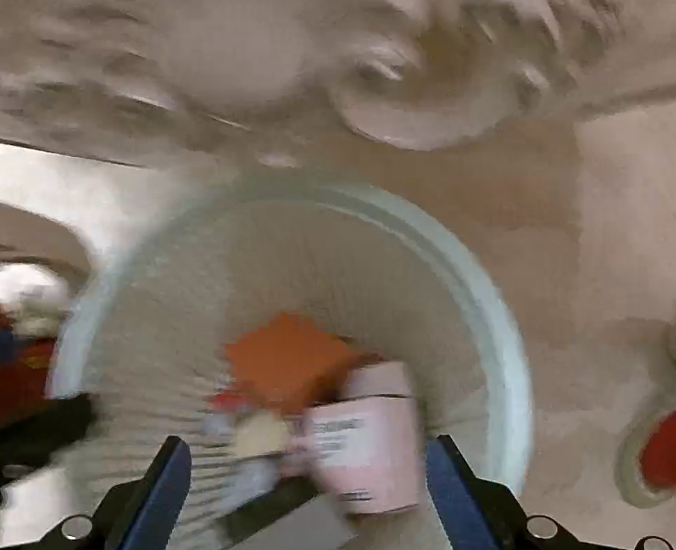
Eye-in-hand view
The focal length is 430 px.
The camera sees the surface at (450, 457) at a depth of 9.6 cm.
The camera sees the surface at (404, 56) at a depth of 12.3 cm.
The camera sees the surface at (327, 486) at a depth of 25.2 cm.
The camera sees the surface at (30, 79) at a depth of 13.3 cm.
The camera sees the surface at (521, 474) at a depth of 15.3 cm.
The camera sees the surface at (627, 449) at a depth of 31.9 cm.
